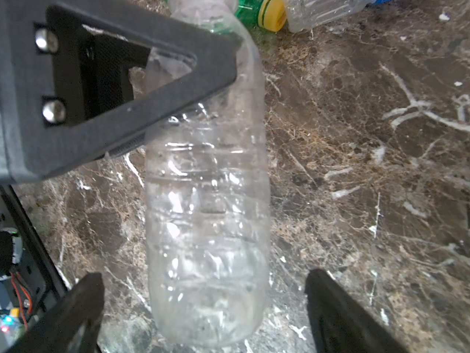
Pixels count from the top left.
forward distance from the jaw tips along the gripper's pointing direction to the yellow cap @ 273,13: 20.2 cm
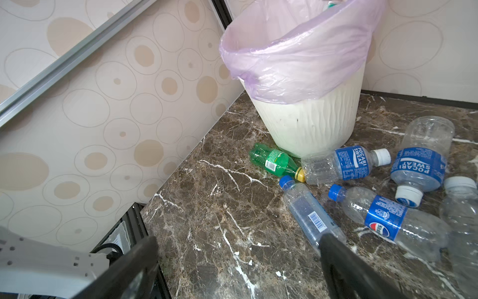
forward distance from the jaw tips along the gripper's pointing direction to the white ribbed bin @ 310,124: 25.3 cm
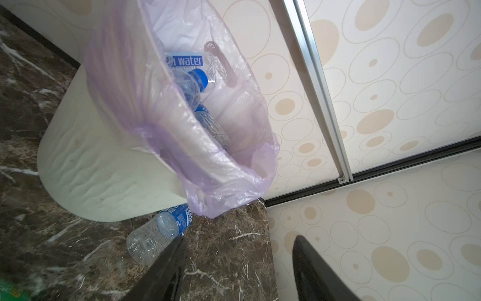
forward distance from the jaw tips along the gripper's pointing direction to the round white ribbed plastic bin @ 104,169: 9.2 cm
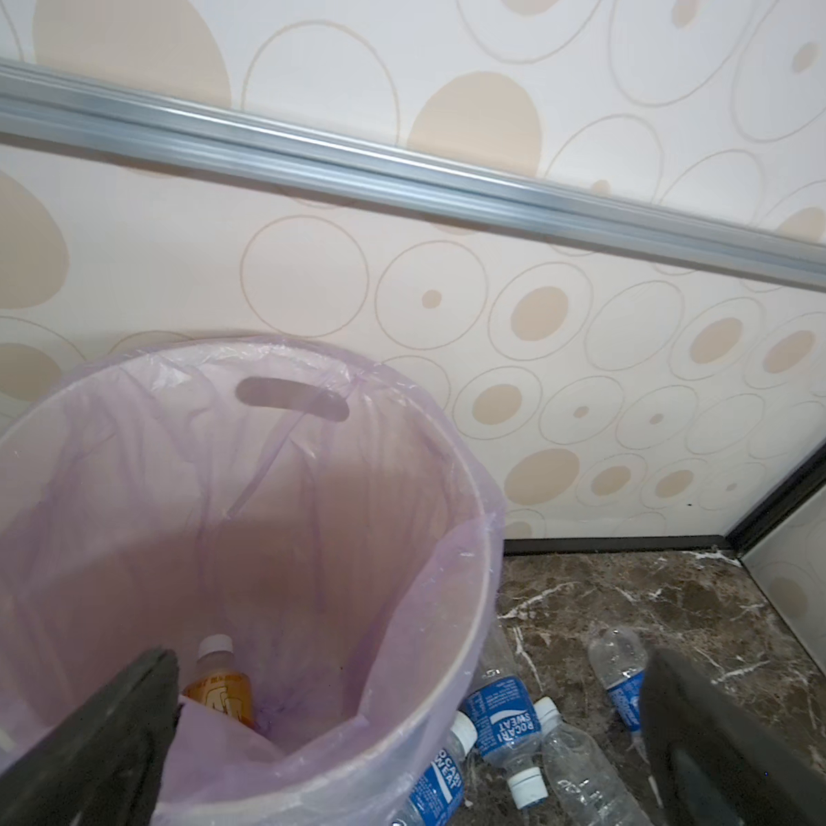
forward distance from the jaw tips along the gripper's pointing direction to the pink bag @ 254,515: 28.4 cm
